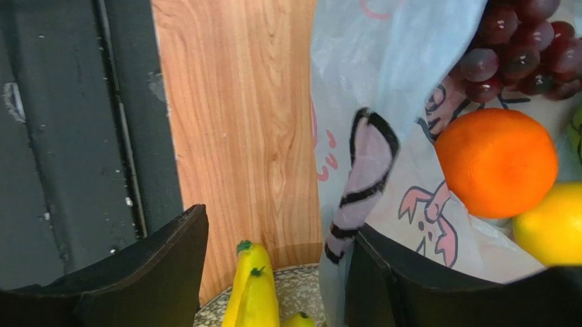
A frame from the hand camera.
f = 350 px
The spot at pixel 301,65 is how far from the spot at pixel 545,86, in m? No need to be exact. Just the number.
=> 0.16
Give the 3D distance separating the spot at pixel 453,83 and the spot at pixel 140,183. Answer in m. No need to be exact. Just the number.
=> 0.24
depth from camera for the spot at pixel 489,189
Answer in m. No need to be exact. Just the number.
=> 0.23
